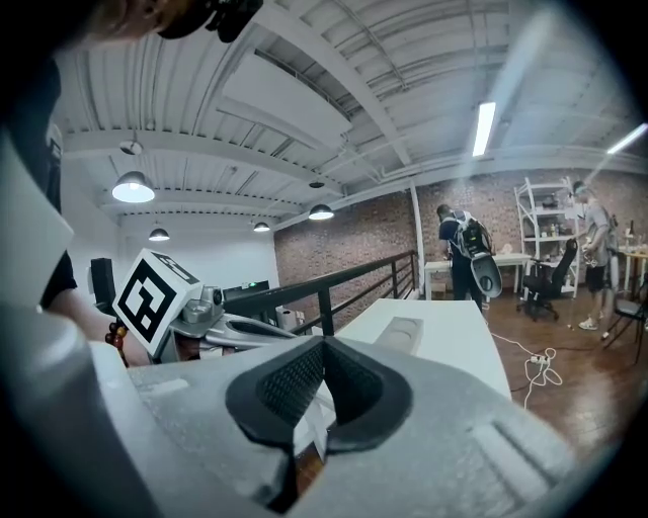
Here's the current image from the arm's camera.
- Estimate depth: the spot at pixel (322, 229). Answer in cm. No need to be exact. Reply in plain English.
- The spot at pixel (322, 229) sits 468cm from the camera.
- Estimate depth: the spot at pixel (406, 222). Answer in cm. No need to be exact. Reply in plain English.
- The spot at pixel (406, 222) sits 316cm from the camera.
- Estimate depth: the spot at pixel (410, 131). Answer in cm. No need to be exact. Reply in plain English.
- The spot at pixel (410, 131) sits 190cm from the camera.
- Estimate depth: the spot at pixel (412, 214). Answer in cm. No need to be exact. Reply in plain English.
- The spot at pixel (412, 214) sits 307cm from the camera.
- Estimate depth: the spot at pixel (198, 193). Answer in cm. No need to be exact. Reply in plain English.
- The spot at pixel (198, 193) sits 287cm from the camera.
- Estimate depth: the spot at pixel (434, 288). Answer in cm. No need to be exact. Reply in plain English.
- The spot at pixel (434, 288) sits 259cm from the camera.
